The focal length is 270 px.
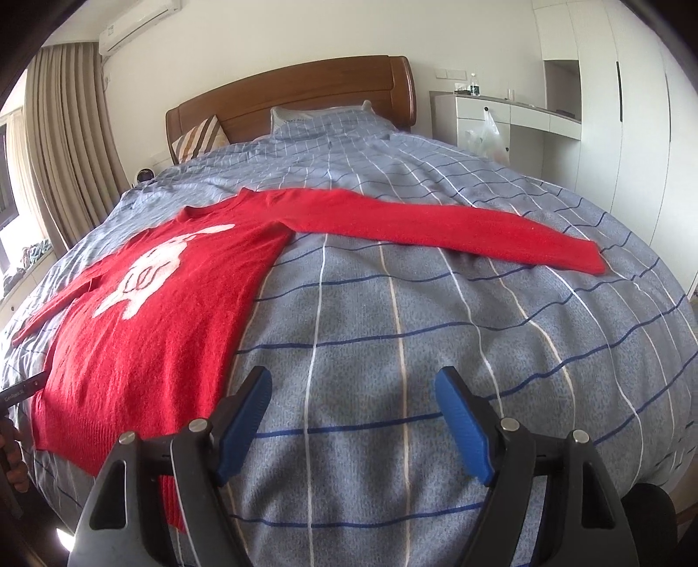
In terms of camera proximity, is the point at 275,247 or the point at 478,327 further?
the point at 275,247

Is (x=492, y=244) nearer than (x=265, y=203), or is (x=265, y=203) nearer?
(x=492, y=244)

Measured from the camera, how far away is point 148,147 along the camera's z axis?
4.897ft

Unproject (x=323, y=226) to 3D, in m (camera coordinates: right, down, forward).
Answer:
(-0.028, -0.072, 0.257)

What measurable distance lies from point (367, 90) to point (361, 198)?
64.51 inches

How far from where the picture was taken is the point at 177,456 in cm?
5.4

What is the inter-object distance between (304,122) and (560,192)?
144.3 centimetres

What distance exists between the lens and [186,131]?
4.607ft

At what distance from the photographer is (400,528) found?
3.52 inches

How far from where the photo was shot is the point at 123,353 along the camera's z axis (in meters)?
0.154

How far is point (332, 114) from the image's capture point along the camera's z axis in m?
1.314

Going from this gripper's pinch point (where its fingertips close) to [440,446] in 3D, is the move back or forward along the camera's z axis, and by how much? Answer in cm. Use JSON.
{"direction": "back", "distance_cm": 2.5}

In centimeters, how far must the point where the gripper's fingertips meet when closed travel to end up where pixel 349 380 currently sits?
0.8

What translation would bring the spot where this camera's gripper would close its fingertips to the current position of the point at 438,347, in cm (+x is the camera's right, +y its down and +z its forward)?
(4.6, -1.1, 1.1)

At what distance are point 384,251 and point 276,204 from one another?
0.231 m

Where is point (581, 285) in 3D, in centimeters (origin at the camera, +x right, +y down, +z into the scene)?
(17.9, -1.2, 15.3)

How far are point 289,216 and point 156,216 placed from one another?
0.521 metres

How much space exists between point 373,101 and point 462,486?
1941 millimetres

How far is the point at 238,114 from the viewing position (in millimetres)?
1399

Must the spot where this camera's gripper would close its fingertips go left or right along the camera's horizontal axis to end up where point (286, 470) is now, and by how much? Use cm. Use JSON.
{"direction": "left", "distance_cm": 3.3}

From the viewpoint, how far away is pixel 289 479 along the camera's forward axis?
10.6cm

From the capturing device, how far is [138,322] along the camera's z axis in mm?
179

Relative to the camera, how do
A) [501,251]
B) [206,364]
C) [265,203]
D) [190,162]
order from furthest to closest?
1. [190,162]
2. [265,203]
3. [501,251]
4. [206,364]

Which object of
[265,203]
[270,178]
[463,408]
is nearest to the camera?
[463,408]

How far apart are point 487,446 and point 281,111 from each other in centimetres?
181.5

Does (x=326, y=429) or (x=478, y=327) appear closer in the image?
(x=326, y=429)

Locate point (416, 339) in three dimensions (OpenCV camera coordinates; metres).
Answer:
(0.036, 0.022, 0.148)
